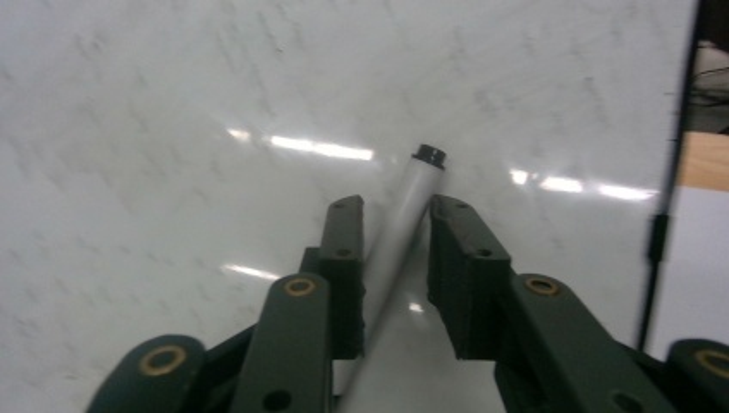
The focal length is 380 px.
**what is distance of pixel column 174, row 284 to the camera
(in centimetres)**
12.7 centimetres

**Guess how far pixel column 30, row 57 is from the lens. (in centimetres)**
13.9 centimetres

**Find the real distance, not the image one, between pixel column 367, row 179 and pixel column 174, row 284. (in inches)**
3.0 inches

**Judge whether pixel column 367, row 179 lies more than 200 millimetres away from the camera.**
No

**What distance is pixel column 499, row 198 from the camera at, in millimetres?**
107 millimetres

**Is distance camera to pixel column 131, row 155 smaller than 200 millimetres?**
Yes

